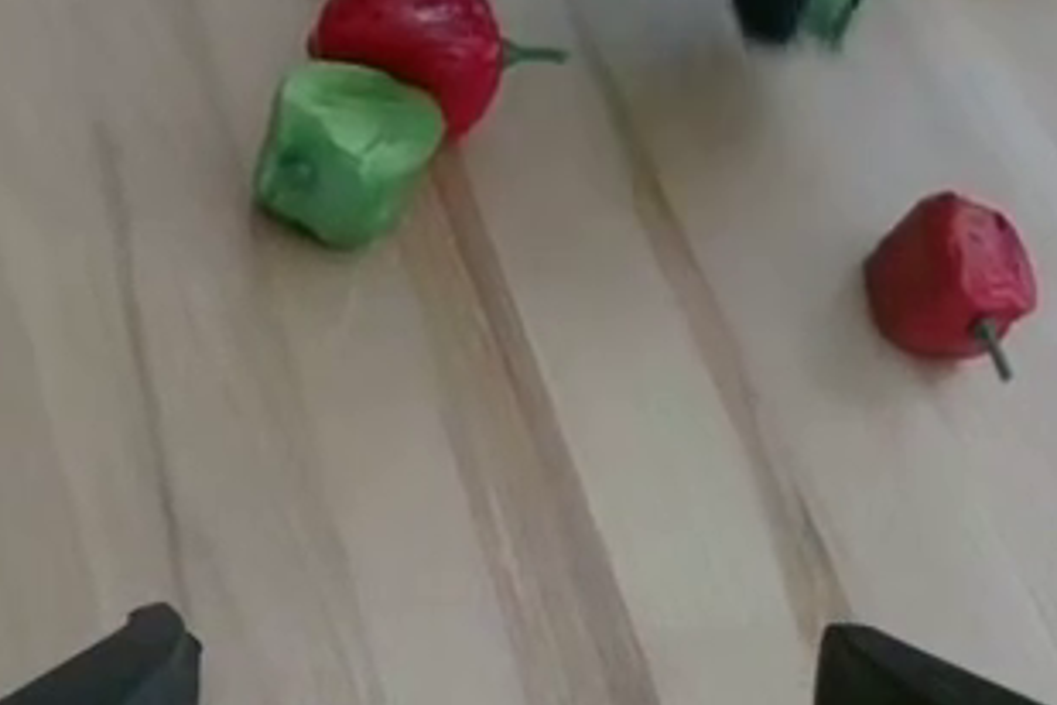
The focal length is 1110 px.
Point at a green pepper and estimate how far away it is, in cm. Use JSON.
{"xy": [357, 124], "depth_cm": 19.0}
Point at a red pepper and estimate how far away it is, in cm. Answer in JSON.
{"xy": [408, 22], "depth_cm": 20.7}
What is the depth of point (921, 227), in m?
0.238
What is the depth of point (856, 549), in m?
0.212
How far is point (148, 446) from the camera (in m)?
0.174
